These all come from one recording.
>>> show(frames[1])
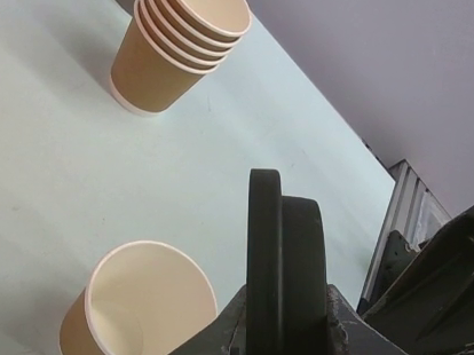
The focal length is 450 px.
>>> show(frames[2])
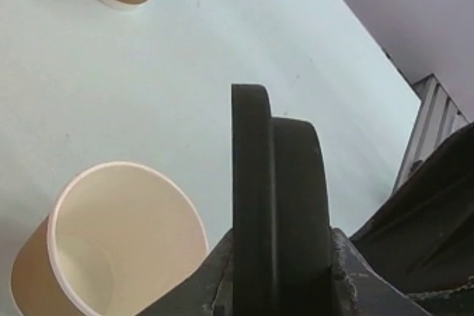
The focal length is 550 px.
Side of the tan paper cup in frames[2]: left.
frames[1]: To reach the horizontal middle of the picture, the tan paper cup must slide right.
